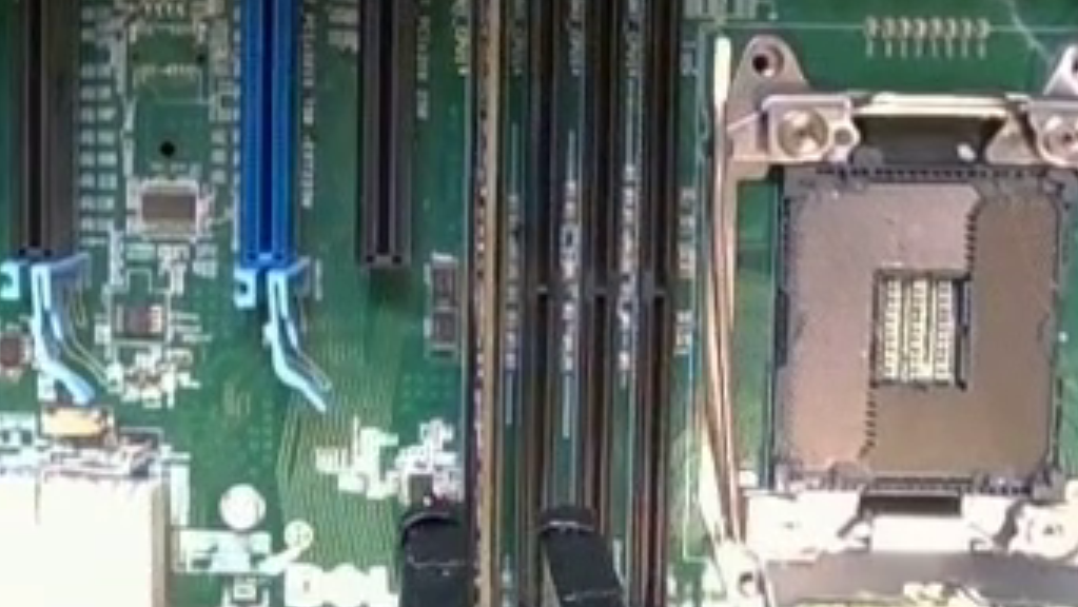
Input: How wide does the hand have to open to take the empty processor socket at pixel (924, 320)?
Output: 4.8 cm
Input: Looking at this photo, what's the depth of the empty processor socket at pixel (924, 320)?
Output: 22.0 cm
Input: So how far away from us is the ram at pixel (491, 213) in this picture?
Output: 22.1 cm
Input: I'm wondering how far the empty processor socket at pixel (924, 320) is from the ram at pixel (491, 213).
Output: 7.9 cm
